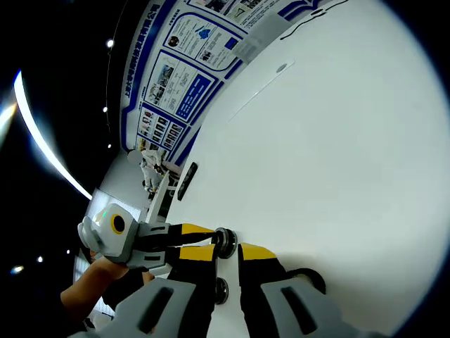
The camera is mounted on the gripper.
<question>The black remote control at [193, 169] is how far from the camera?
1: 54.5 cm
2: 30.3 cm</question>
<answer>1</answer>
